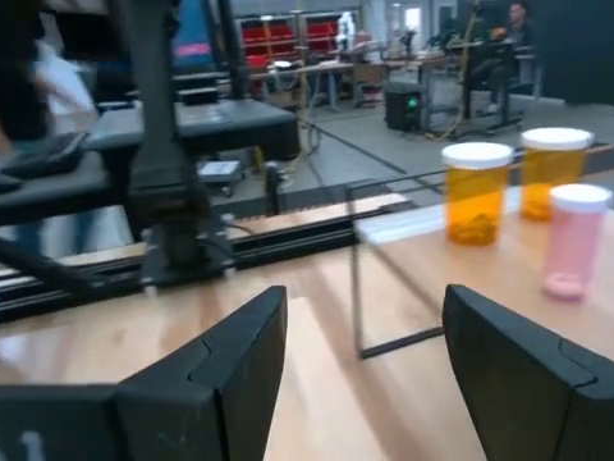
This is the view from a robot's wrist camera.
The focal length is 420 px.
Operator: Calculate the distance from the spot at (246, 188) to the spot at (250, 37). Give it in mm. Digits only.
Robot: 2449
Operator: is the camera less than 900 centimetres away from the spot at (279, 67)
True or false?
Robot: True
